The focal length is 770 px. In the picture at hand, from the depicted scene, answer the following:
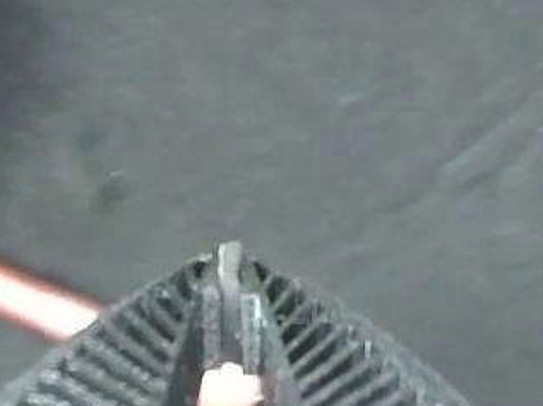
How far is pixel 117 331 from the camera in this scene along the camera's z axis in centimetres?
11.0

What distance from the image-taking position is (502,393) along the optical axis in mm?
177

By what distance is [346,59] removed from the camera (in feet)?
0.566

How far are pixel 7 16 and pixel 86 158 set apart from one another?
38mm

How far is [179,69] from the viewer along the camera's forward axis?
179 mm

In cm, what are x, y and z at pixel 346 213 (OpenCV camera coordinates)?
(1.7, 0.2, 17.7)

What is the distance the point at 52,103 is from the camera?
185 mm

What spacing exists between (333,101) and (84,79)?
5.9 centimetres

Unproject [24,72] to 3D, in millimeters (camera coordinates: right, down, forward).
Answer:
(-58, -31, 185)

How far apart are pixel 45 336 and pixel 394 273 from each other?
0.086 meters

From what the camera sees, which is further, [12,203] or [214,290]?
[12,203]

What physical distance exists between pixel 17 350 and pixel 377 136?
0.331 ft

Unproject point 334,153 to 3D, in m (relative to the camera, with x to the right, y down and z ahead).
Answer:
(0.014, -0.011, 0.176)

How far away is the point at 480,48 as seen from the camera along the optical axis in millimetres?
168

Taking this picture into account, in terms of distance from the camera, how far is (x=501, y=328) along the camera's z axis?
175 millimetres

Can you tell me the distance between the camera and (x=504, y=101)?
0.168 metres

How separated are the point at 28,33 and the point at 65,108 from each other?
2.0cm

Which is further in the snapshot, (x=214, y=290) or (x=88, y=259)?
(x=88, y=259)

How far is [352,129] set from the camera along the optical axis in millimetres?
174
